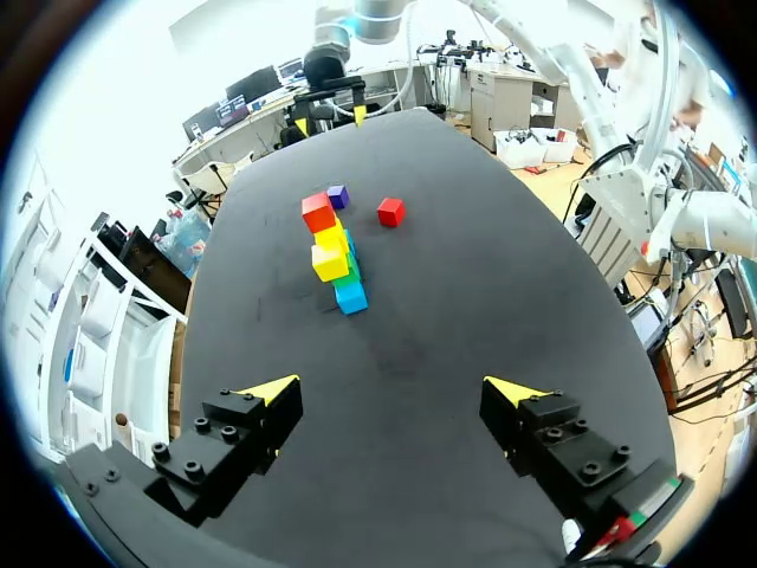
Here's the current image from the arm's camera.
<question>Hey, how would you shift the red cube at pixel (319,215) so it ends up where the yellow cube at pixel (329,260) is? Use the camera's left/right, up/down and forward/back.
(A) 0.014 metres right, then 0.050 metres down, then 0.006 metres back
(B) 0.014 metres right, then 0.050 metres up, then 0.006 metres back</question>
<answer>A</answer>
<question>In the wrist camera's frame, what's the left/right, up/down and forward/back translation from the red cube at pixel (319,215) to the gripped blue cube at pixel (350,296)?
(A) 0.029 metres right, then 0.086 metres down, then 0.036 metres forward
(B) 0.029 metres left, then 0.086 metres down, then 0.036 metres forward
(C) 0.029 metres left, then 0.086 metres up, then 0.036 metres forward
(D) 0.029 metres right, then 0.086 metres up, then 0.036 metres forward</question>
<answer>A</answer>
<question>In comparison to the purple cube at pixel (337,194), how is the yellow cube at pixel (329,260) placed relative to the camera: farther or closer?
(A) farther
(B) closer</question>
<answer>B</answer>
<question>Is the yellow cube at pixel (329,260) narrow enough for the fingers, given they open to 0.014 metres?
(A) No
(B) Yes</question>
<answer>A</answer>
<question>Which direction on screen, down or up, brings the gripped blue cube at pixel (350,296) to the purple cube at pixel (337,194)?
(A) down
(B) up</question>
<answer>B</answer>
